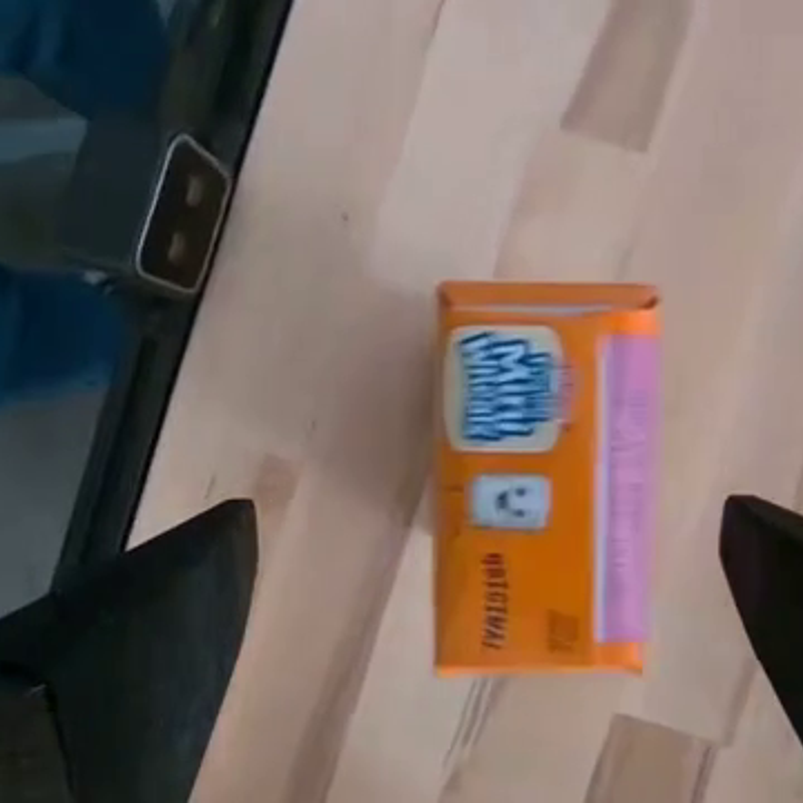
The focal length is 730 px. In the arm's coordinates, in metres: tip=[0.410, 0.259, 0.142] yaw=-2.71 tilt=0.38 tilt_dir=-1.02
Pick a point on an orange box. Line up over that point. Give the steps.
Orange box: pixel (545, 473)
Going straight down, the gripper lands at: (495, 510)
Error right in the image ≈ 0.008 m
Error up in the image ≈ 0.006 m
Image right, in the arm's axes = (cos(yaw), sin(yaw)) = (cos(-2.71), sin(-2.71)) = (-0.908, -0.418)
Image up, in the arm's axes = (-sin(yaw), cos(yaw)) = (0.418, -0.908)
Move = error right * image right + error up * image up = 0.008 * (-0.908, -0.418) + 0.006 * (0.418, -0.908) = (-0.005, -0.009) m
New position = tip + move = (0.410, 0.259) + (-0.005, -0.009) = (0.405, 0.250) m
Length of the move = sqrt((-0.005)^2 + (-0.009)^2) = 0.010 m
Lined up before moving (within 0.02 m)? 0.010 < 0.02, so yes
